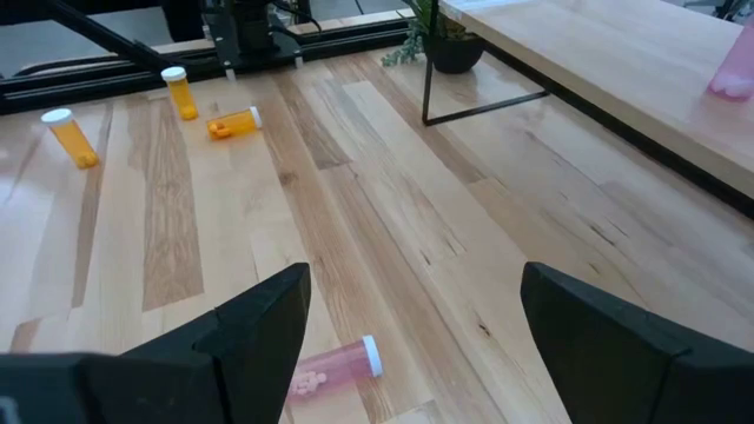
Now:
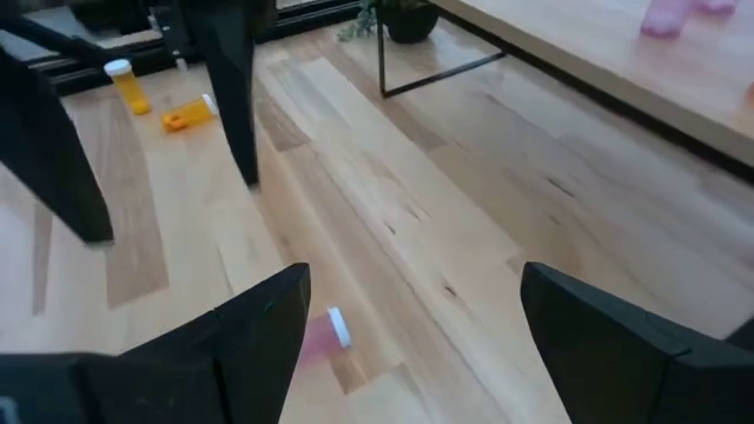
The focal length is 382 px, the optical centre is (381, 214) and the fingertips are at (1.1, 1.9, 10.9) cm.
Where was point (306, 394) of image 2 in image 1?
[333, 421]
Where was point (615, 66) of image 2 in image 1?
[673, 120]
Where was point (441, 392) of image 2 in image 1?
out of view
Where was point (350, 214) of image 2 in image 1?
[386, 240]
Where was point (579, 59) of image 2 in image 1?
[626, 104]
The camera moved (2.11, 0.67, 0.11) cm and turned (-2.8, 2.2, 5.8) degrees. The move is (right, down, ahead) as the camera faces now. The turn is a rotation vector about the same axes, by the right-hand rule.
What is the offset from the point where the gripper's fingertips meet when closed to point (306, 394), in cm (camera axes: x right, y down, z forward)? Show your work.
Match in image 1: (333, 421)
Lens distortion: small
Corrected for the turn = (333, 421) rotated by (2.8, -2.2, -5.8) degrees = (339, 403)
Disparity in x = 339 - 306 = 33 px
Pixels from centre = 339 - 381 = -42 px
Depth = (focal length * move right - pixels from centre * move ahead) / disparity = (382 * 2.11 - (-42) * 0.11) / 33 = (806.02 - (-4.62)) / 33 = 810.64 / 33 = 24.6 cm
Right of the camera = (x - centre x) * depth / focal length = (306 - 381) * 24.6 / 382 = -4.8 cm
Down from the camera = (y - centre y) * depth / focal length = (394 - 214) * 24.6 / 382 = 11.6 cm
Offset = (right, down, depth) - fingertips = (-4.8, 11.6, 24.6) - (1.1, 1.9, 10.9) = (-5.9, 9.7, 13.7) cm
If I closed now, would that point be between the fingertips? no
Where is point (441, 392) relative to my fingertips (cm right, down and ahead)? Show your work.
Match in image 1: out of view, so can't triangulate
Estimated depth: about 23.8 cm
Right of the camera = (x - centre x) * depth / focal length = (441 - 381) * 23.8 / 382 = 3.7 cm
Down from the camera = (y - centre y) * depth / focal length = (392 - 214) * 23.8 / 382 = 11.1 cm
Offset = (right, down, depth) - fingertips = (3.7, 11.1, 23.8) - (1.1, 1.9, 10.9) = (2.6, 9.2, 12.9) cm
If I closed now, would that point be between the fingertips? no
